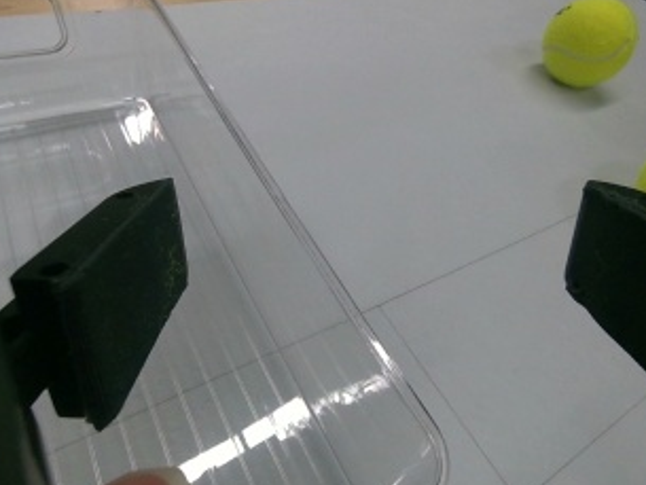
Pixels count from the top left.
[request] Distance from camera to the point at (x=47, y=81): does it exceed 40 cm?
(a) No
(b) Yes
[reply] a
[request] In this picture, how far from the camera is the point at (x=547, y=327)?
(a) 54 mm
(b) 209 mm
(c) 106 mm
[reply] b
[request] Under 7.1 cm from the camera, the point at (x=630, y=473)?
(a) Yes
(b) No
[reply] b
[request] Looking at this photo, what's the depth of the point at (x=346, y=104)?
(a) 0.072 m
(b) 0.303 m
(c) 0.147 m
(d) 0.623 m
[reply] b
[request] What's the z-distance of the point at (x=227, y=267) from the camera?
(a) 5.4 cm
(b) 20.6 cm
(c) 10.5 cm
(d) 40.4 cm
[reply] b
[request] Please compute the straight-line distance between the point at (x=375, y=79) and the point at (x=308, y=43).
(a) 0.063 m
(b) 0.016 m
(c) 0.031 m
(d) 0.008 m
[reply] a
